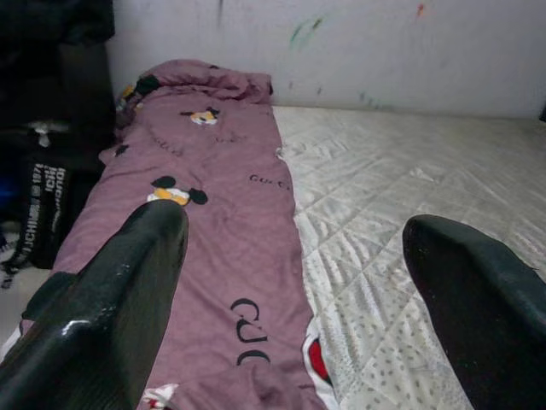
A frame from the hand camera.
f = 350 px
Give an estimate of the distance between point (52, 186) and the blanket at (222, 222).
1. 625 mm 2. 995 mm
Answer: 1
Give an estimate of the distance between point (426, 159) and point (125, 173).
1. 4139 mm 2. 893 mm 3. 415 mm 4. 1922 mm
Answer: 2
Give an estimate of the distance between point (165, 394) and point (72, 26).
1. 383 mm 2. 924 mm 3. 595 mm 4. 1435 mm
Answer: 2
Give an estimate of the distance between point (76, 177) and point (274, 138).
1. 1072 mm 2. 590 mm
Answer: 2
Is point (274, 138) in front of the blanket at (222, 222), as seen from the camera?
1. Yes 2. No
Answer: 2
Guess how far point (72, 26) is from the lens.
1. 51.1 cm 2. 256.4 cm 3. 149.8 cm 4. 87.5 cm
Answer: 4
